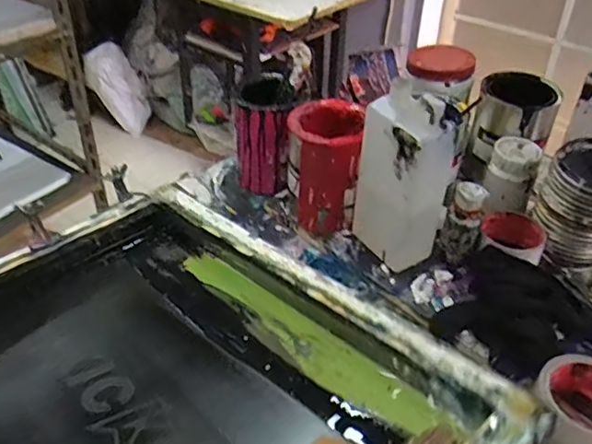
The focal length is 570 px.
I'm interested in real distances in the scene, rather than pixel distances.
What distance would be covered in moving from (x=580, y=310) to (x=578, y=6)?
198.3 cm

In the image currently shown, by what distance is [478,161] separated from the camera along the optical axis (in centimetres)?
84.5

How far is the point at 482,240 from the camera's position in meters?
0.680

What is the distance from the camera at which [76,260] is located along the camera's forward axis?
69.7 cm

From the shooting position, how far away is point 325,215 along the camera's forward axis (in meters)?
0.741

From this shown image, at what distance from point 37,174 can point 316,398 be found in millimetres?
1280

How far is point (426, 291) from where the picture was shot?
2.251ft

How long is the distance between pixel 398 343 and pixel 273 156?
1.256 feet

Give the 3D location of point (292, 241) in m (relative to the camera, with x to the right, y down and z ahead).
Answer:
(-0.005, 0.027, 0.778)

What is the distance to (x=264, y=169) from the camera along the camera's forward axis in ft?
2.707

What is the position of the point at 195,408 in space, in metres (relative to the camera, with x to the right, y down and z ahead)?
(-0.091, 0.169, 0.514)

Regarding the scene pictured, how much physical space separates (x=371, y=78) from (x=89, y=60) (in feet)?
6.654

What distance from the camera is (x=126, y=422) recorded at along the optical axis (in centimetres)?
51.0

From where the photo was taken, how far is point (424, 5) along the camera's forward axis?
7.259 ft

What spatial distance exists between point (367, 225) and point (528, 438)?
0.357 metres

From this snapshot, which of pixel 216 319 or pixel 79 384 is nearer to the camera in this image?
pixel 79 384

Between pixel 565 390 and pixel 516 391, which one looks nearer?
pixel 516 391

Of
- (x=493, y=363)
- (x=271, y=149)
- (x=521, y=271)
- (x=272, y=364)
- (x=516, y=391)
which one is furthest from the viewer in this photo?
(x=271, y=149)

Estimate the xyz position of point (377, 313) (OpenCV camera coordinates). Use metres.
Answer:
(0.077, 0.087, 0.538)

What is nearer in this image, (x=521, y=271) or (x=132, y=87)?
(x=521, y=271)

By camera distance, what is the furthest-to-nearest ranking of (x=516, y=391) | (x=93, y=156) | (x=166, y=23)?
(x=166, y=23)
(x=93, y=156)
(x=516, y=391)

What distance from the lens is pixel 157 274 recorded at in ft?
2.281

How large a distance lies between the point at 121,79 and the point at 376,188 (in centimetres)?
212.0
